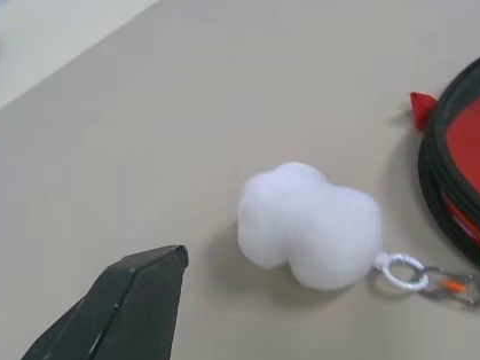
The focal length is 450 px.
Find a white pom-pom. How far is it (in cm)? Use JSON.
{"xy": [301, 220], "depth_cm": 19.1}
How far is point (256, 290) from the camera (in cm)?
21.7
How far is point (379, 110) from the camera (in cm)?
28.7
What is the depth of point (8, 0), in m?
0.484
